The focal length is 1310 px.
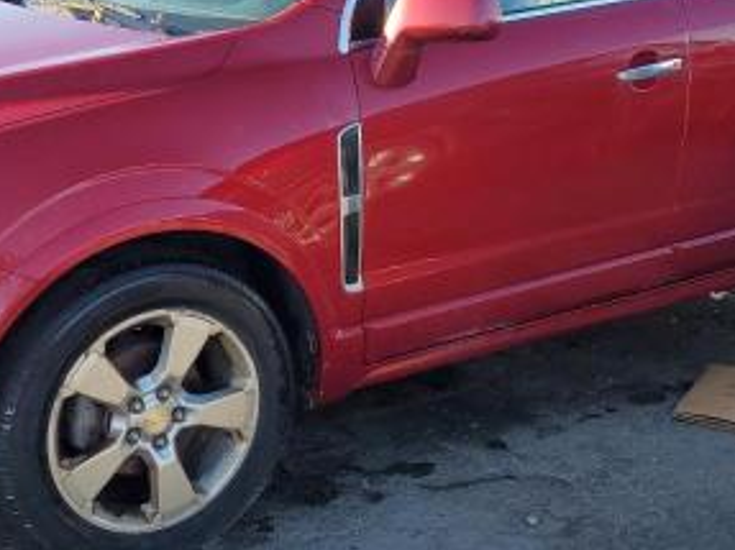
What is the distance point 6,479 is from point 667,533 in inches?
65.7

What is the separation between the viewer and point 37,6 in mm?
3743

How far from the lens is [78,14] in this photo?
11.7 feet

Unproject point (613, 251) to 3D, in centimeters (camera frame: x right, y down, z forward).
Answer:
(72, -7, 389)

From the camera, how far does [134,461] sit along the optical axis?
313cm

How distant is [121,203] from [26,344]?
1.22 ft

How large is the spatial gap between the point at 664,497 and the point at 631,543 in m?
0.29

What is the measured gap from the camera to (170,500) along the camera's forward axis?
315 cm

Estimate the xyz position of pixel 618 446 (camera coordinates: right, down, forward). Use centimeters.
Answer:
(74, 50, 393)

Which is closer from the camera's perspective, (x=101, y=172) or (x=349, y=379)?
(x=101, y=172)

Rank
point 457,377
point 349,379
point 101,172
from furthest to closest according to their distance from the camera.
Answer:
point 457,377
point 349,379
point 101,172

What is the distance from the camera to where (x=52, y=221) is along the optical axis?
2.77 m

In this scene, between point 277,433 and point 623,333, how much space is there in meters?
1.95

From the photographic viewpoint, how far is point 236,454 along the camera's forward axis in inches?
128

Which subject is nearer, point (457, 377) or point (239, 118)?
point (239, 118)

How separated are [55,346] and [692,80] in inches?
81.4

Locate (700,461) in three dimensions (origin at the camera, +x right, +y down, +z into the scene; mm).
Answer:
(955, 536, 3848)

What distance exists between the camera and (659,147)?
3851mm

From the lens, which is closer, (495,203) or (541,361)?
(495,203)

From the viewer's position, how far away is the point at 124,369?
3080 millimetres

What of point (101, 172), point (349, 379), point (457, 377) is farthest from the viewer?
point (457, 377)

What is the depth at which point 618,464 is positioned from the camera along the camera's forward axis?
3815 mm

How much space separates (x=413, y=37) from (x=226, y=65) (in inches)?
17.8
